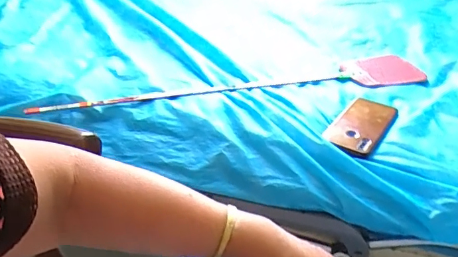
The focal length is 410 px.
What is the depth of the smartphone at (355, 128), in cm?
67.3
